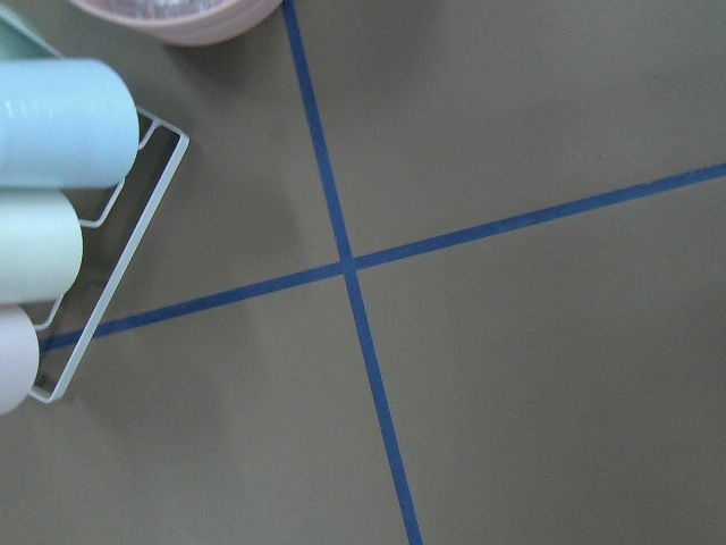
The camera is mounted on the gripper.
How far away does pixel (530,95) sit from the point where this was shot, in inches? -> 16.4
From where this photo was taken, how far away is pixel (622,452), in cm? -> 39.4
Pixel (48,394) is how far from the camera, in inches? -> 16.4
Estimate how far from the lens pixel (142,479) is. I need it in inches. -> 16.1
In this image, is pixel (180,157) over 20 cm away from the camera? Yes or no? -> yes
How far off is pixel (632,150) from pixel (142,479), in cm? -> 45.9
